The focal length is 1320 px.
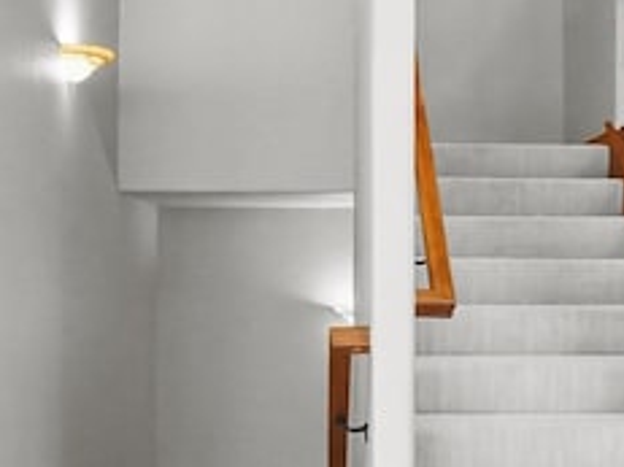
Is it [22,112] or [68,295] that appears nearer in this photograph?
[22,112]

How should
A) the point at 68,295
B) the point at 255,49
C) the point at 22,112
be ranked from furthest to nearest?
the point at 255,49 → the point at 68,295 → the point at 22,112

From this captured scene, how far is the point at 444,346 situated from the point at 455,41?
8.97 feet

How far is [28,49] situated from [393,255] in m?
1.58

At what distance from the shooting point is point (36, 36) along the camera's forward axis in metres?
4.68

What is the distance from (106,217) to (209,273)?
5.91 ft

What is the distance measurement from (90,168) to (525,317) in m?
2.11

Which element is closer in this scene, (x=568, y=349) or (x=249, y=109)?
(x=568, y=349)

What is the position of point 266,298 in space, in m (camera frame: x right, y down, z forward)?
(-0.27, 0.39, 8.03)

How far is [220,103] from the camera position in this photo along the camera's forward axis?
694 cm

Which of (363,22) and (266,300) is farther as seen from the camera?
(266,300)

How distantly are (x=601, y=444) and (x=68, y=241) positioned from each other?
225 centimetres

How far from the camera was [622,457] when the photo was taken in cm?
445

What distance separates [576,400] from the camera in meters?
4.71

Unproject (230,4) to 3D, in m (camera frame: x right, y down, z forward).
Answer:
(-0.42, -1.20, 6.94)

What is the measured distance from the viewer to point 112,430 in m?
6.41

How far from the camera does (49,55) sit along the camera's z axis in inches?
194

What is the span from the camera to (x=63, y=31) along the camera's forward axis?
5.23m

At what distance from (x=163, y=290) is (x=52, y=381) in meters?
3.11

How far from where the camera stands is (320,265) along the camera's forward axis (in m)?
8.02

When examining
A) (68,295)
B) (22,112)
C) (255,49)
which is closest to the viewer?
(22,112)

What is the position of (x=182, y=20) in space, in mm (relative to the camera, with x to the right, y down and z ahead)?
(-672, -1113, 6928)

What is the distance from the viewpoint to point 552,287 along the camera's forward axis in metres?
5.28
